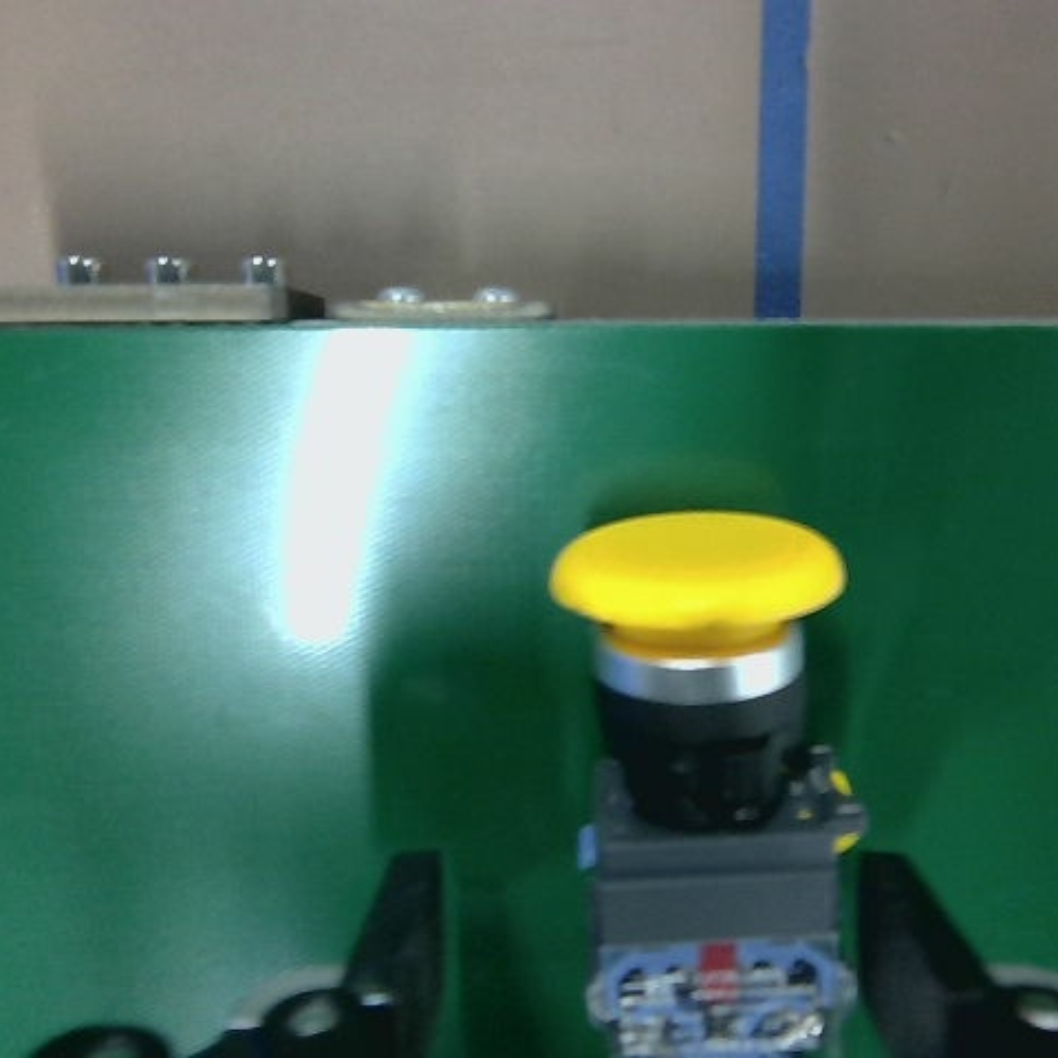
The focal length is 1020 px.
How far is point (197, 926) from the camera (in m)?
0.170
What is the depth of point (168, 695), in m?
0.164
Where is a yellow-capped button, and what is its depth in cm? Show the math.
Pixel: (702, 583)
Endpoints: (549, 583), (845, 583)
Apparent size = 845 - 549 = 296 px
Actual size ≈ 4.4 cm
Distance = focal length · actual size / apparent size = 1020 · 4.4 / 296 = 15.2 cm
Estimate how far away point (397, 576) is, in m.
0.160
